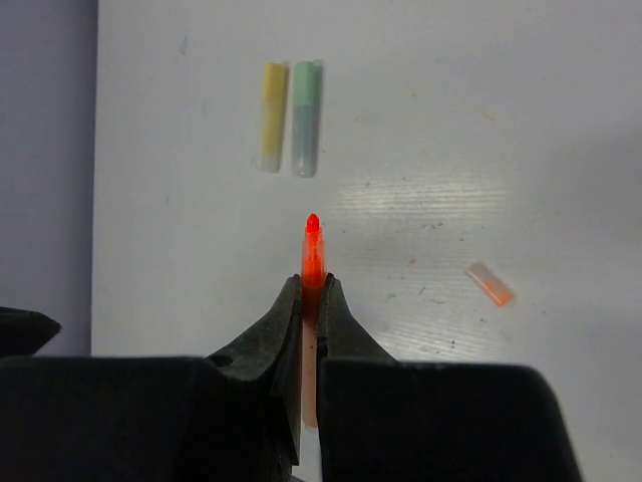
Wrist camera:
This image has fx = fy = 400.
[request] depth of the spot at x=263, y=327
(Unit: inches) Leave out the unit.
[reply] 3.8
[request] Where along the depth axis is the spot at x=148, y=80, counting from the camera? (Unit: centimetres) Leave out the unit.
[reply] 59.6
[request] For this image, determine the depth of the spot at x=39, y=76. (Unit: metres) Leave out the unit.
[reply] 0.662
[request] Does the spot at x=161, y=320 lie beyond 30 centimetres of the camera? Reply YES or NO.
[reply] YES
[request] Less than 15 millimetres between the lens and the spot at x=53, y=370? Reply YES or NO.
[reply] NO
